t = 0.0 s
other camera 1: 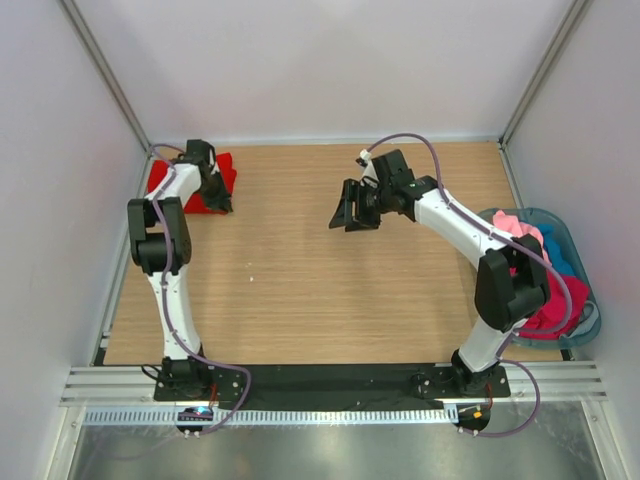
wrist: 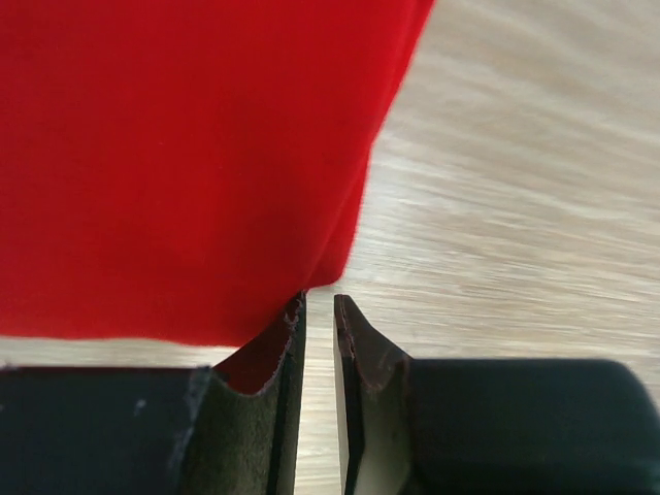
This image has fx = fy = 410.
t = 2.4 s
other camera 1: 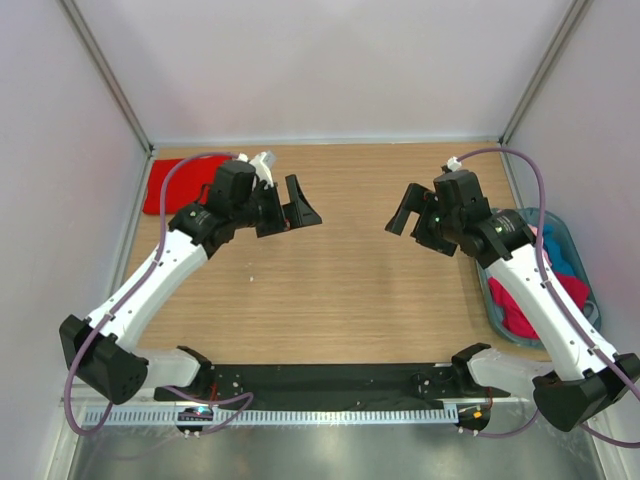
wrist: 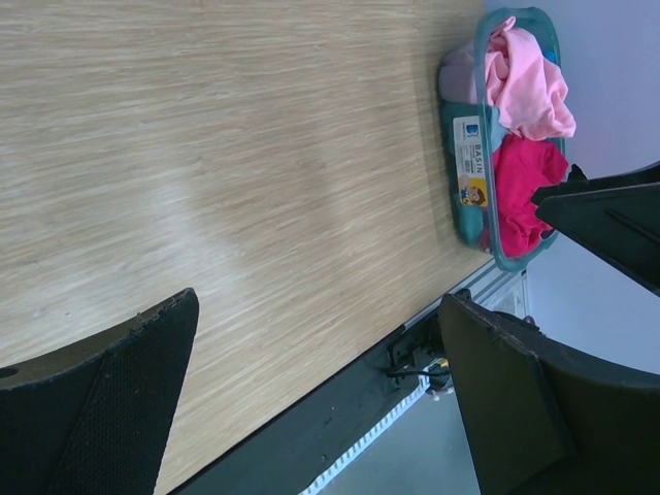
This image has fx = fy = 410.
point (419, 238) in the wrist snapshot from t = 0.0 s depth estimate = 15 cm
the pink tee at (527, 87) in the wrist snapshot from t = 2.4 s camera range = 53 cm
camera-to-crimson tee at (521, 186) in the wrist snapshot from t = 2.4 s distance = 59 cm
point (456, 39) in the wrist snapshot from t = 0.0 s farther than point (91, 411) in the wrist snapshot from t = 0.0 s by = 9 cm
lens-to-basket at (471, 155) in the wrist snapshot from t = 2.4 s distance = 55 cm
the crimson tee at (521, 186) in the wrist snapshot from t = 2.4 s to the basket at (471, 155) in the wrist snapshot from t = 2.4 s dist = 10 cm
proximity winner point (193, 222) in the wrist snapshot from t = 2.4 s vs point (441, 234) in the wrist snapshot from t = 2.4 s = point (193, 222) in the wrist snapshot from t = 2.4 s
